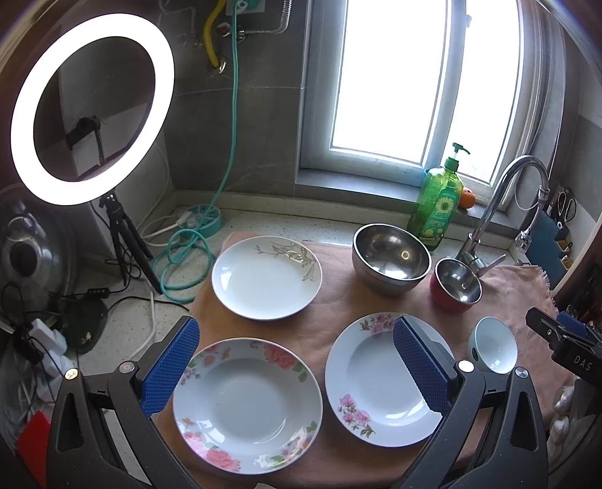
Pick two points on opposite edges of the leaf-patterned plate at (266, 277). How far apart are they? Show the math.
Physical size: about 17.9 cm
Opposite edges: (211, 278), (322, 278)
Size in the image = 322 - 211 = 111 px
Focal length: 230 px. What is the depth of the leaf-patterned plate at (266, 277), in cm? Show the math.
Depth = focal length * physical size / size in the image = 230 * 17.9 / 111 = 37.1 cm
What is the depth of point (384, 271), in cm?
39.7
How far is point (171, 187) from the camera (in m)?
0.580
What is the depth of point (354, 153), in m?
0.601
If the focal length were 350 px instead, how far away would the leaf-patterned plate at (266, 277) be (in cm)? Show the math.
Depth = focal length * physical size / size in the image = 350 * 17.9 / 111 = 56.4 cm
